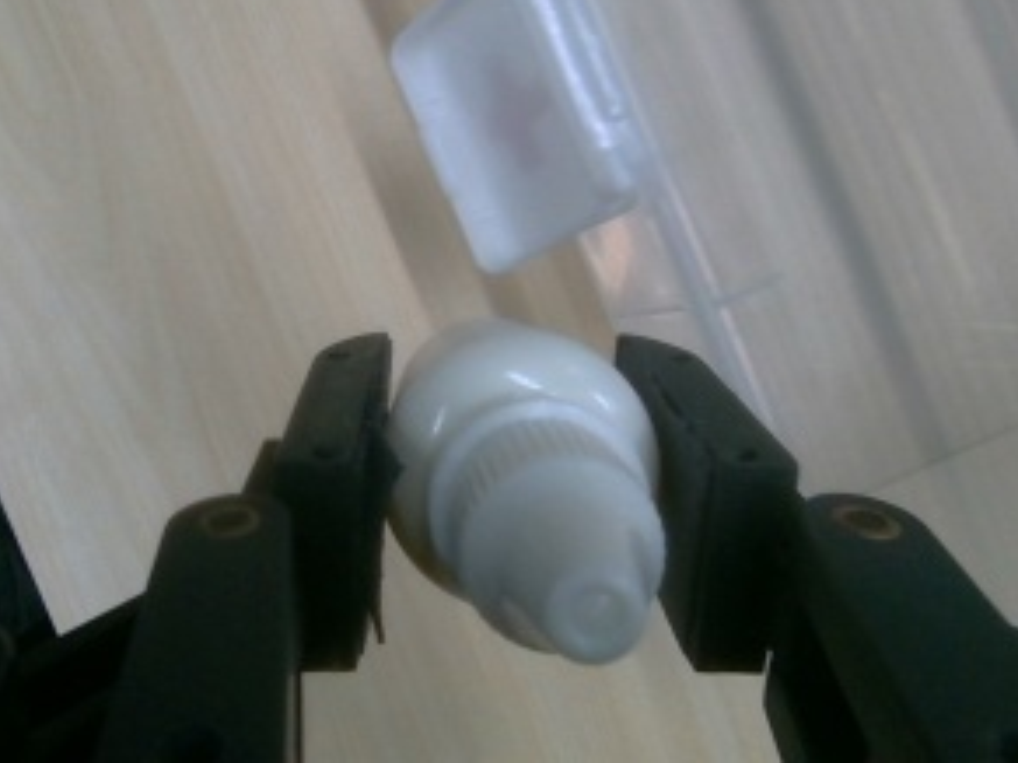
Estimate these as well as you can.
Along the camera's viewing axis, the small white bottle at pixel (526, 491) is 7.0 centimeters out.
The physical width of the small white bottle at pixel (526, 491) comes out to 2.8 centimeters.
